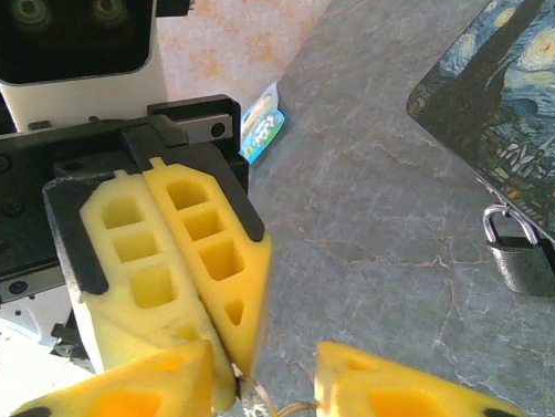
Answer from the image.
Which lies at the greater depth: the starry-night box seen at 536,71 or the grey table seen at 381,215?
=> The grey table.
For this image, is the camera closer to the spot at 171,324 or not, when compared with the spot at 49,335? Reply YES or NO.
=> YES.
Between the grey table seen at 381,215 and the starry-night box seen at 536,71, what's the distance? Report lengths in cm. Round it.
=> 17 centimetres.
The spot at 174,406 is how far from the camera? Report lengths in cm. Round it.
=> 7 centimetres.
Find the distance between the spot at 494,364 and the camera. Report lengths in cm. Round it.
=> 23 centimetres.
Could you estimate how much farther the spot at 373,335 is from the camera than the spot at 150,129? Report lengths in cm. Round it.
=> 17 centimetres.
Estimate the distance that separates the spot at 373,335 and the spot at 174,406. Report lengths in cm. Round it.
=> 26 centimetres.
Distance of the spot at 504,285 from the lens? Report lengths in cm. Round it.
=> 24 centimetres.
